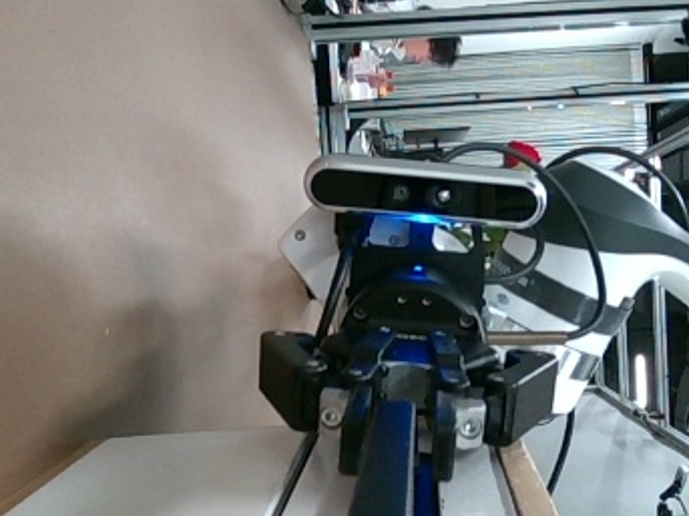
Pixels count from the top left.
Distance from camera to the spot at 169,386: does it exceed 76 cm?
No.
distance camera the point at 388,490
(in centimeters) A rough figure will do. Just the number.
17
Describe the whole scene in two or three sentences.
A black robotic gripper with a silver-and-black camera mounted on it and glowing blue lights fills the middle of the view, with a white and dark grey robot arm behind it. A plain tan surface takes up the left side, and a white surface with a brown edge lies at the bottom. Metal frame bars, cables and a cluttered room can be seen in the background on the right.
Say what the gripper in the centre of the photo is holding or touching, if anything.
A long dark blue object, apparently between its fingers
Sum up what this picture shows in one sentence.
The picture shows a close view of a black robot gripper with a camera attached, in front of a robot arm and a metal-framed workspace.
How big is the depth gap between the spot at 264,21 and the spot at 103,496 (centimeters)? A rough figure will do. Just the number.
68
